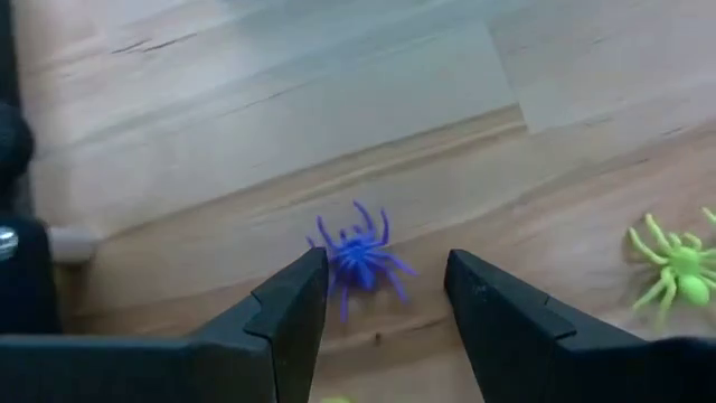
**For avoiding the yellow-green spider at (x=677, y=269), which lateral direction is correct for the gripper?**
left

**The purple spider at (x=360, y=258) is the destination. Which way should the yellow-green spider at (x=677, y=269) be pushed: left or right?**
left

